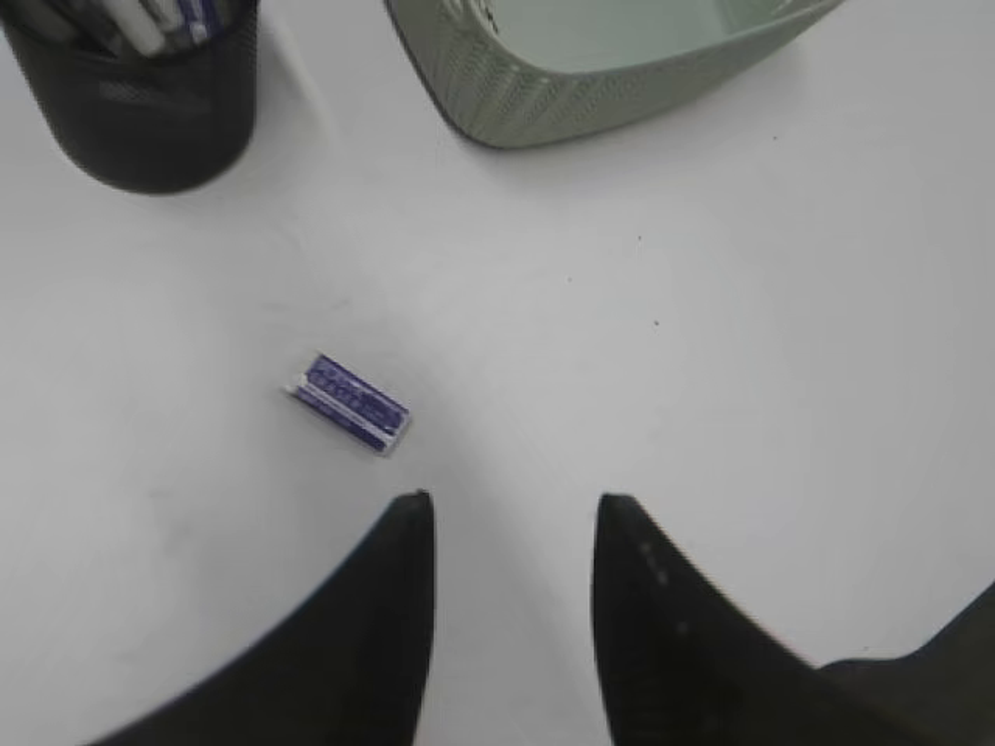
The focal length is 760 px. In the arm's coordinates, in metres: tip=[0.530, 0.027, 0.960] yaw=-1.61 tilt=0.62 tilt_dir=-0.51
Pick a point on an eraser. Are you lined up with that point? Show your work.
Eraser: at (350, 404)
Where the gripper would land, going straight down: (354, 513)
Gap right in the picture ≈ -0.005 m
Gap up in the picture ≈ 0.041 m
Picture right, in the arm's axes = (cos(yaw), sin(yaw)) = (cos(-1.61), sin(-1.61)) = (-0.039, -0.999)
Picture up, in the arm's axes = (-sin(yaw), cos(yaw)) = (0.999, -0.039)
Move = gap right * picture right + gap up * picture up = -0.005 * (-0.039, -0.999) + 0.041 * (0.999, -0.039) = (0.041, 0.003) m
Target = tip + move = (0.530, 0.027) + (0.041, 0.003) = (0.571, 0.030) m
Distance to move = sqrt(0.041^2 + 0.003^2) = 0.041 m
Lined up (within 0.02 m)? 0.041 >= 0.02, so no
